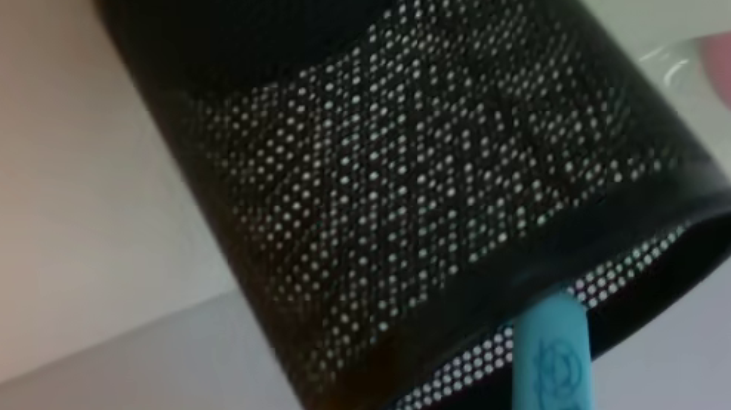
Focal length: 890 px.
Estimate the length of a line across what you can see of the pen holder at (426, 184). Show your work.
Physical size ≈ 7.2 cm
Opposite edges: (194, 193), (582, 3)
Size in pixels = √((582 − 194)² + (193 − 3)²) = 432 px
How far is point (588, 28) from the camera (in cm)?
14.1
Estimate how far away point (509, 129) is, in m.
0.126
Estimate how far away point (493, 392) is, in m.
0.178
